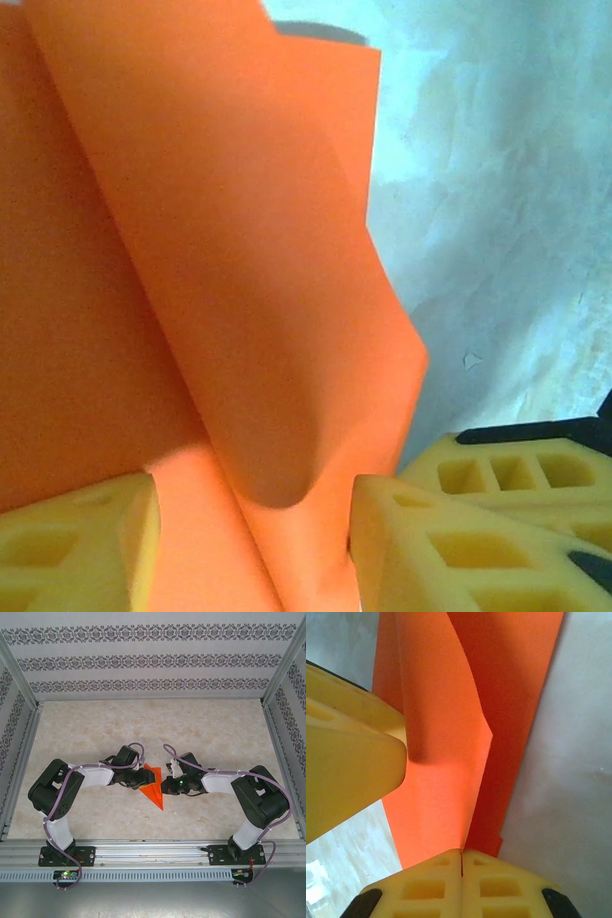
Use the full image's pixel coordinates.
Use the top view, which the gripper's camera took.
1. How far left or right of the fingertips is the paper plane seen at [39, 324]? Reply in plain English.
In the left-right direction, the paper plane seen at [39, 324] is displaced from the claw by 3.0cm left.
